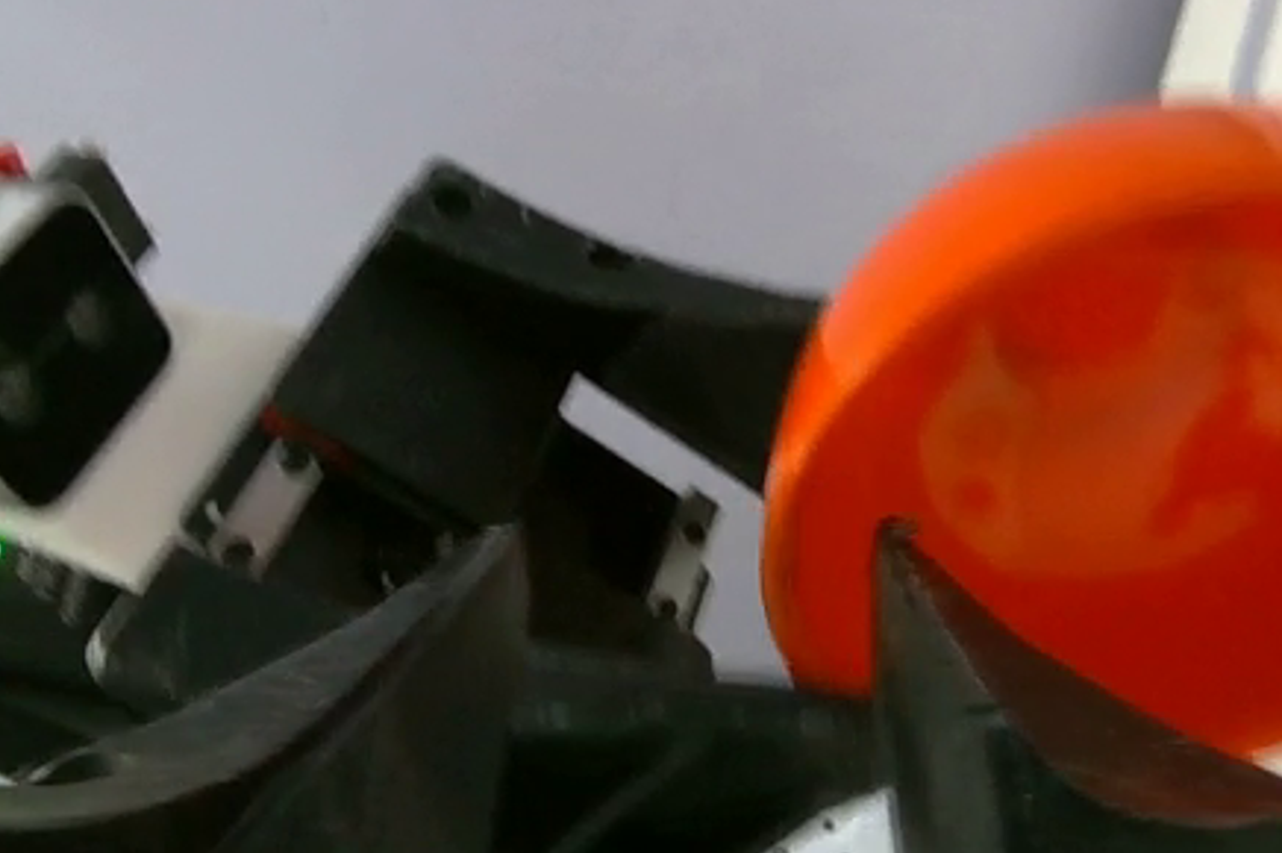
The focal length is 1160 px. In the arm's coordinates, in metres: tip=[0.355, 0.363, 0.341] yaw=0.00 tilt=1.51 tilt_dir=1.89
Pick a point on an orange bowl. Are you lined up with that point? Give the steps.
Orange bowl: pixel (1251, 395)
Where the gripper would land if lowered straight down: (805, 560)
Gap right in the picture ~ -0.003 m
Gap up in the picture ~ 0.030 m
Picture right, in the arm's axes = (cos(yaw), sin(yaw)) = (cos(0.00), sin(0.00)) = (1.000, 0.000)
Picture up, in the arm's axes = (-sin(yaw), cos(yaw)) = (0.000, 1.000)
Move = gap right * picture right + gap up * picture up = -0.003 * (1.000, 0.000) + 0.030 * (0.000, 1.000) = (-0.003, 0.030) m
New position = tip + move = (0.355, 0.363) + (-0.003, 0.030) = (0.352, 0.393) m
Distance to move = sqrt((-0.003)**2 + 0.030**2) = 0.030 m
Lined up (within 0.02 m)? 0.030 >= 0.02, so no
